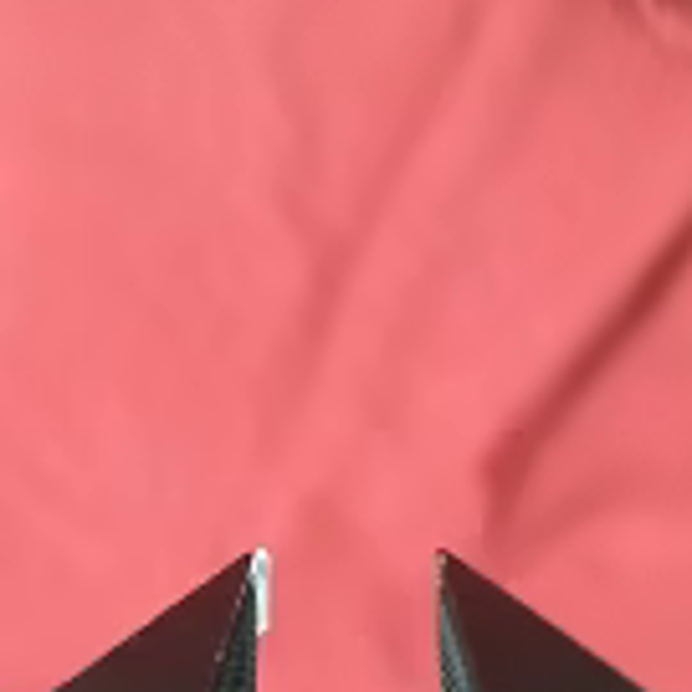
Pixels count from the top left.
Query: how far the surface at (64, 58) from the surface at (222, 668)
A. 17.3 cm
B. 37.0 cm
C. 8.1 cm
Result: B
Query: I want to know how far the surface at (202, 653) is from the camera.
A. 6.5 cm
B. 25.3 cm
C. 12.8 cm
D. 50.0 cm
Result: C
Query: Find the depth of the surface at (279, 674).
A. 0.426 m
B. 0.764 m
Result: A
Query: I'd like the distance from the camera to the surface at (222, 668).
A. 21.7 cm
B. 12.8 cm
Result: B
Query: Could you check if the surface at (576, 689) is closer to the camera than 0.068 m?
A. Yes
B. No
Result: B
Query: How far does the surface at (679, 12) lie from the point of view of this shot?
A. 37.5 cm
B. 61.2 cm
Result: A
